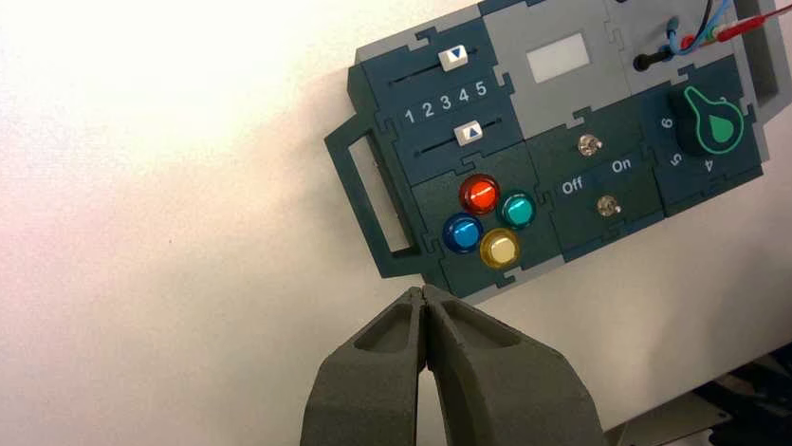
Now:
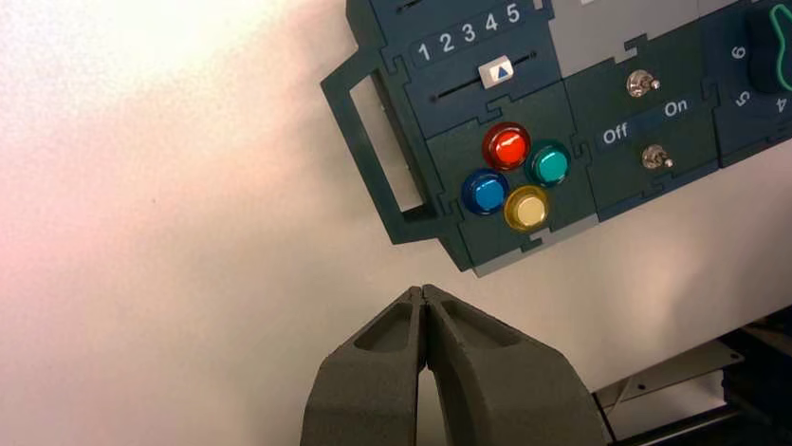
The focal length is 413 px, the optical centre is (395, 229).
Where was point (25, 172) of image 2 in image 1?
[60, 213]
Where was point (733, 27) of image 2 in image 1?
[660, 103]
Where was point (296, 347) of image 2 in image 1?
[289, 387]
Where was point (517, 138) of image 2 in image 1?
[488, 187]
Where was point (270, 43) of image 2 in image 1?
[283, 111]
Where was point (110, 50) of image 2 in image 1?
[149, 114]
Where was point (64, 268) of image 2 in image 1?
[80, 302]
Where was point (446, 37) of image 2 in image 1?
[427, 105]
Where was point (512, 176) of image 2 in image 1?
[486, 220]
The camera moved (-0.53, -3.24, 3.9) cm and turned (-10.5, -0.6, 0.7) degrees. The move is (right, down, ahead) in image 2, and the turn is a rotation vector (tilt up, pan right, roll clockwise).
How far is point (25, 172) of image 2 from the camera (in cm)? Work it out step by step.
Same point in image 1: (60, 213)
Lens distortion: small
Without the rotation = (60, 213) rotated by (10.5, 0.6, -0.7) degrees = (59, 140)
Disparity in x = 59 − 25 = 34 px
Pixels from centre = 59 − 395 = -336 px
Depth = (focal length × move right − pixels from centre × move ahead) ÷ disparity = (413 × (-0.53) − (-336) × 3.9) ÷ 34 = (-218.89 − (-1310.4)) ÷ 34 = 1091.51 ÷ 34 = 32.1 cm
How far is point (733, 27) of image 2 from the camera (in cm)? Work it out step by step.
Same point in image 1: (660, 103)
Lens distortion: small
Without the rotation = (660, 103) rotated by (10.5, 0.6, -0.7) degrees = (685, 9)
Disparity in x = 685 − 733 = -48 px
Pixels from centre = 685 − 395 = 290 px
Depth = (focal length × move right − pixels from centre × move ahead) ÷ disparity = (413 × (-0.53) − 290 × 3.9) ÷ (-48) = (-218.89 − 1131) ÷ (-48) = -1349.89 ÷ (-48) = 28.1 cm
